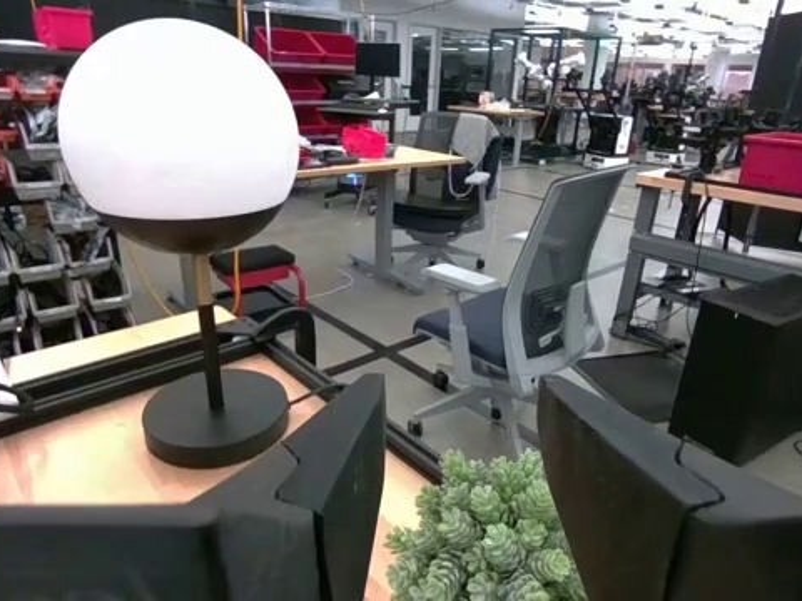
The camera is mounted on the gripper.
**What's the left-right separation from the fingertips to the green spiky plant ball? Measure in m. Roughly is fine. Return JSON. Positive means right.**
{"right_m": 0.03}

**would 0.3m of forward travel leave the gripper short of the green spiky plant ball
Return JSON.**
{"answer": false}

